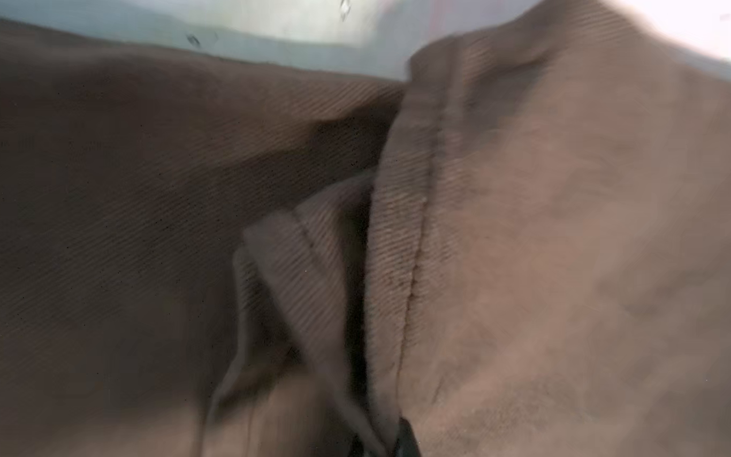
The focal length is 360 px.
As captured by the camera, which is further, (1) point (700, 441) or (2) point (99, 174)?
(1) point (700, 441)

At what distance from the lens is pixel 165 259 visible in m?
0.102

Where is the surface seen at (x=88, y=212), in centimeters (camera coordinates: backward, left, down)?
(-9.5, 7.0, -0.4)

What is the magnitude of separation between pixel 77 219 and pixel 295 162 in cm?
5.6

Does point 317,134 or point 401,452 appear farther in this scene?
point 317,134

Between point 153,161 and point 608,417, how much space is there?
181 millimetres

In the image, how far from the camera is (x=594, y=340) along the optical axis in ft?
0.430

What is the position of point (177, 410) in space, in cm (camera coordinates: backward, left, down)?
(-11.0, 5.5, 5.0)

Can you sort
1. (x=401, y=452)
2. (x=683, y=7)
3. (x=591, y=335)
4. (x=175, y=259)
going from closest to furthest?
(x=401, y=452), (x=175, y=259), (x=591, y=335), (x=683, y=7)

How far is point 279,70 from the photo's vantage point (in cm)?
10.5

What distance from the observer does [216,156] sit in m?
0.102

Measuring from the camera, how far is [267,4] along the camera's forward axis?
0.105 m

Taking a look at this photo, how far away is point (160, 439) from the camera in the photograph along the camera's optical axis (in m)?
0.109

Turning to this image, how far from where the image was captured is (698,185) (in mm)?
151

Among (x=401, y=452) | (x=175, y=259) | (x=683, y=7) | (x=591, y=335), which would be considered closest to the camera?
(x=401, y=452)

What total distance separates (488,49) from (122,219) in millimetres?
119

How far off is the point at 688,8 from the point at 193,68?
21.5cm

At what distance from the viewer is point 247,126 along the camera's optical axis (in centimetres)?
10.4

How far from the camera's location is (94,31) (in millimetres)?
94

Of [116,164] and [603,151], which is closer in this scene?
[116,164]

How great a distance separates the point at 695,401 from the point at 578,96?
14.6cm

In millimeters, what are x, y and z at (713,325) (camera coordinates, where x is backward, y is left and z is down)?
(-157, -159, 41)

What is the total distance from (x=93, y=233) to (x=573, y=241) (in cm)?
13.9
